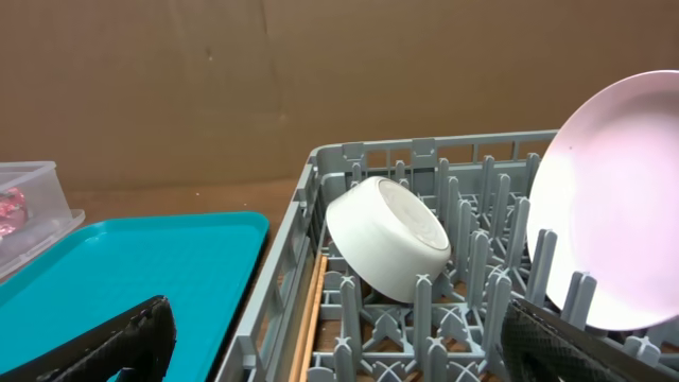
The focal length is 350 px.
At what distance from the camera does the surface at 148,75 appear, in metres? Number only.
0.59
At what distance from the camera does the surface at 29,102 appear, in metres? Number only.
0.63
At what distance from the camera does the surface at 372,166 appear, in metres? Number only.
0.49
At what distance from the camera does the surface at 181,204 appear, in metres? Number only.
0.60
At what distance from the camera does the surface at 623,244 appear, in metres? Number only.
0.26
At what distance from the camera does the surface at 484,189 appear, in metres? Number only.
0.44
